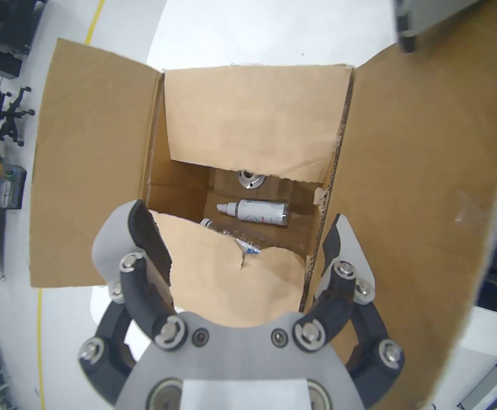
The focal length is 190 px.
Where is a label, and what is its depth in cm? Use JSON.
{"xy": [252, 211], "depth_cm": 33.4}
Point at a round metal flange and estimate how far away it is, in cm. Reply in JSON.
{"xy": [251, 181], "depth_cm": 36.3}
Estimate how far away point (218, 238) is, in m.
0.209
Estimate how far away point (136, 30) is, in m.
1.279
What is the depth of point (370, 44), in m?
0.293
